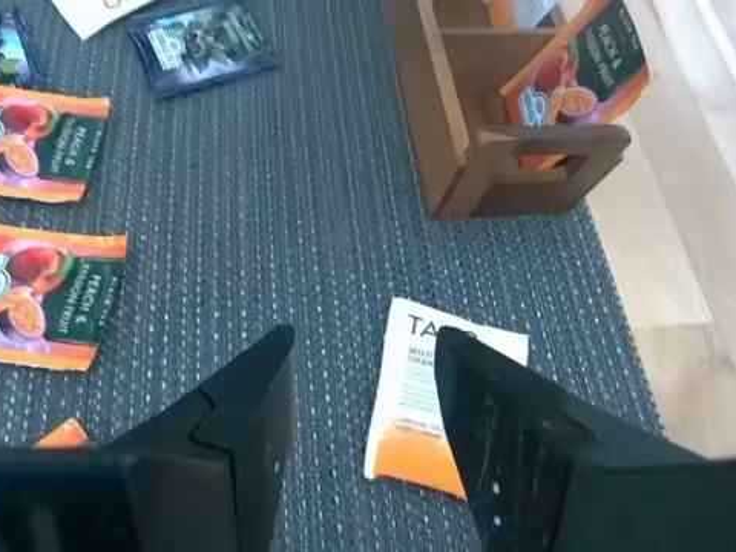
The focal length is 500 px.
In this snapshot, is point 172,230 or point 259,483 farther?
point 172,230

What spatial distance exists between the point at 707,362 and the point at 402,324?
0.150m

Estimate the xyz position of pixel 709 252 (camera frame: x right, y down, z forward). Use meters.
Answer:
(0.182, -0.013, 0.284)

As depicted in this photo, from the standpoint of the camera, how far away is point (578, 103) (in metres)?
0.251

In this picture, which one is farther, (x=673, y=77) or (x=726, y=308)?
(x=673, y=77)

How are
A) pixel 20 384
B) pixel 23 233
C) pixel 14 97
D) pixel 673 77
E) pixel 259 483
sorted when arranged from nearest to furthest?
pixel 259 483, pixel 20 384, pixel 23 233, pixel 14 97, pixel 673 77

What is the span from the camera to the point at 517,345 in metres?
0.240

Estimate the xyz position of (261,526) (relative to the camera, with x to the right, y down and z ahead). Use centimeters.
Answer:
(-1.7, 4.0, 7.8)

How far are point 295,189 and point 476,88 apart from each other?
122 millimetres

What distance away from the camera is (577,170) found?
9.59 inches

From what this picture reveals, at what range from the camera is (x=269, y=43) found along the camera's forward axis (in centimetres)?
30.3

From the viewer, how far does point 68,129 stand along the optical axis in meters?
0.252

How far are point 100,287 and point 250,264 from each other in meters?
0.069

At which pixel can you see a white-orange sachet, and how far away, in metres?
[413,394], 0.216 metres

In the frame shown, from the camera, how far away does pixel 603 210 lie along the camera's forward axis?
11.25 inches

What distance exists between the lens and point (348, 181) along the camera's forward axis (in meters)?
0.268

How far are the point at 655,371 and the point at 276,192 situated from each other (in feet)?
0.667

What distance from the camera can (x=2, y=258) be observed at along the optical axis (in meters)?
0.217
